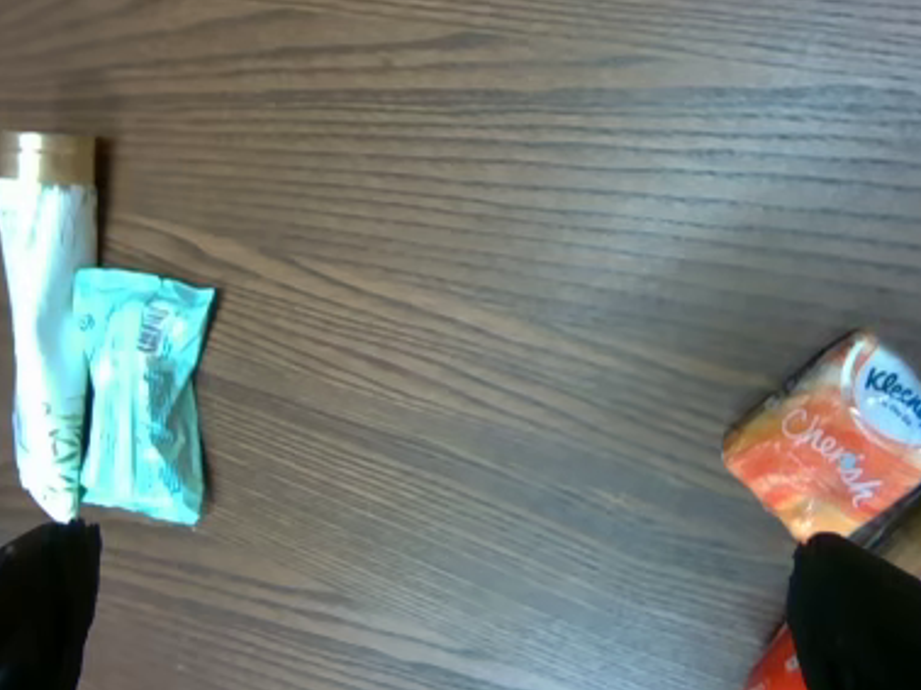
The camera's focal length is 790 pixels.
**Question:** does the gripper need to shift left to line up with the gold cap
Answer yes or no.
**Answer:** yes

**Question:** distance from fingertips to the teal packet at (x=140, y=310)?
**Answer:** 0.346 m

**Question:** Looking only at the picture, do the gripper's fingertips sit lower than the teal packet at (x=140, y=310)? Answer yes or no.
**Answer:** yes

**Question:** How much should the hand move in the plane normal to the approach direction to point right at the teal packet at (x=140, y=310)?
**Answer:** 0.157 m to the left, 0.111 m down

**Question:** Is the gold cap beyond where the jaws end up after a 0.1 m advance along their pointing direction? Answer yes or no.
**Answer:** yes

